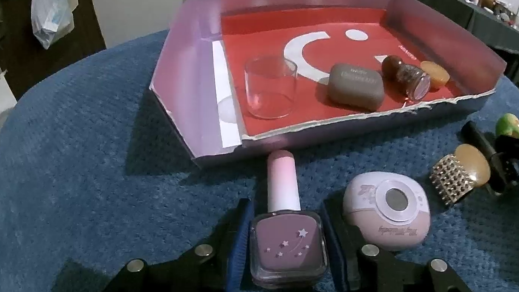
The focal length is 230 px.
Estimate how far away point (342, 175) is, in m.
0.146
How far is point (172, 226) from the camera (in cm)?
12.0
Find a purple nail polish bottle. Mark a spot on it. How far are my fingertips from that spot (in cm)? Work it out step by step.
Where the fingertips would meet: pixel (284, 206), depth ≈ 13.1 cm
Purple nail polish bottle: pixel (288, 255), depth ≈ 9.3 cm
Forward = object depth − fingertip depth = 9.3 − 13.1 = -3.8 cm
Right of the fingertips ≈ 0.2 cm
Down from the fingertips ≈ 1.3 cm
Distance = √(forward² + right² + down²) = √((-3.8)² + 0.2² + 1.3²) = 4.0 cm
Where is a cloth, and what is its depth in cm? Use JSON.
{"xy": [93, 184], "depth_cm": 13.2}
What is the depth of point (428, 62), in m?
0.219
